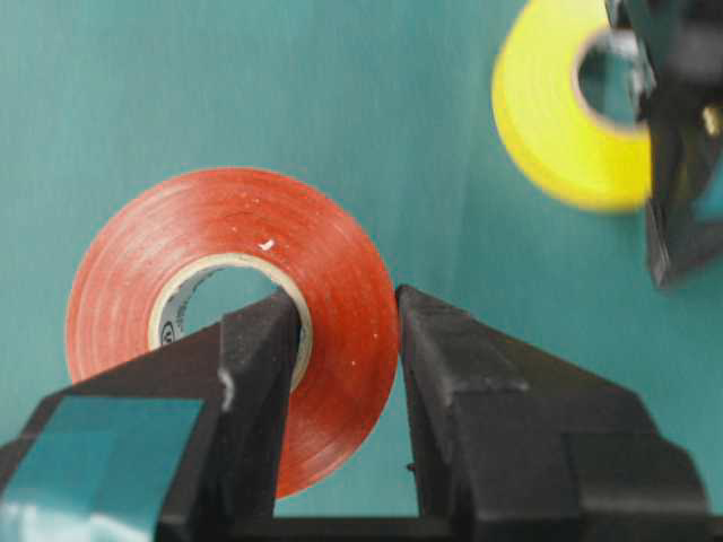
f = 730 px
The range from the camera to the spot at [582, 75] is 23.2 centimetres.
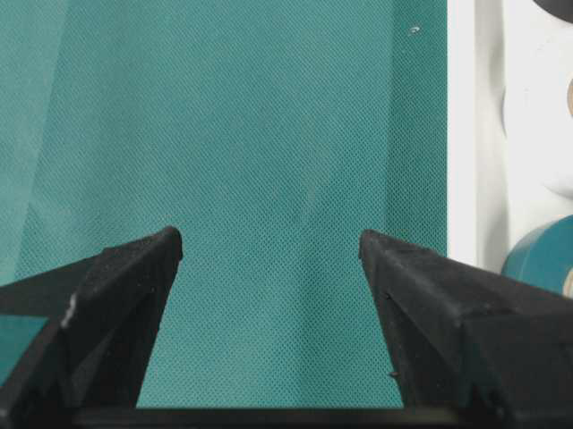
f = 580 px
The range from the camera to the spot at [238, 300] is 23.3 centimetres.
